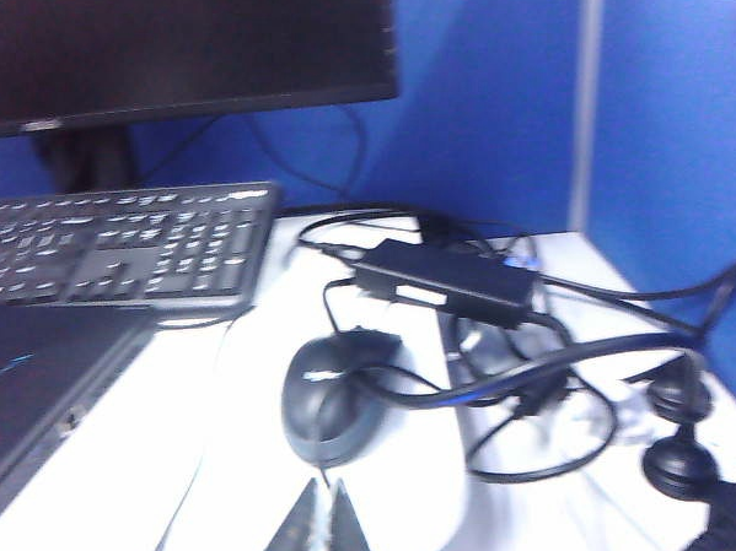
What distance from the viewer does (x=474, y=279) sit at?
0.407 m

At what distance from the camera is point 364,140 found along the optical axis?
0.635 meters

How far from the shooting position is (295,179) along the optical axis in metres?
0.653

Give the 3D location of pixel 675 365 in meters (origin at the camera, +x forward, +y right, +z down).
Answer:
(0.328, 0.180, 0.053)

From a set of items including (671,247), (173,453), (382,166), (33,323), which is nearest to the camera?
(173,453)

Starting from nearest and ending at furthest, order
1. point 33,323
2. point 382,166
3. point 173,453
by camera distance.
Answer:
point 173,453 → point 33,323 → point 382,166

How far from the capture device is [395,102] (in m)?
0.617

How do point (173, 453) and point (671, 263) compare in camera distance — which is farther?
point (671, 263)

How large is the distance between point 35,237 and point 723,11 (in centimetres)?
56.4

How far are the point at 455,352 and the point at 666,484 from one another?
165 millimetres

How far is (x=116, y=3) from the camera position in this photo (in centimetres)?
44.3

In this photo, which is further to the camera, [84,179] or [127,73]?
[84,179]

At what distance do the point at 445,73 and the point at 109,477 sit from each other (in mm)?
502

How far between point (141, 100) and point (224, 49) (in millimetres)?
84

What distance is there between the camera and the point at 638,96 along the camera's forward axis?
49.9cm

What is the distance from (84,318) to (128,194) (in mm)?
180

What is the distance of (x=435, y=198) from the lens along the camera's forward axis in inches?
26.18

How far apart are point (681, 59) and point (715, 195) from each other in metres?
0.113

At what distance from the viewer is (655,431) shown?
0.304 metres

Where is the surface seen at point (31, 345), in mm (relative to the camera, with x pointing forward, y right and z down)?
(357, -211, 44)

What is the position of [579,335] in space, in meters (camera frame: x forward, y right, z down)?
(0.479, 0.182, 0.052)

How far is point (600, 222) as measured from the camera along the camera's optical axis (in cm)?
61.4

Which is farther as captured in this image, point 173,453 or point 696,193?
point 696,193
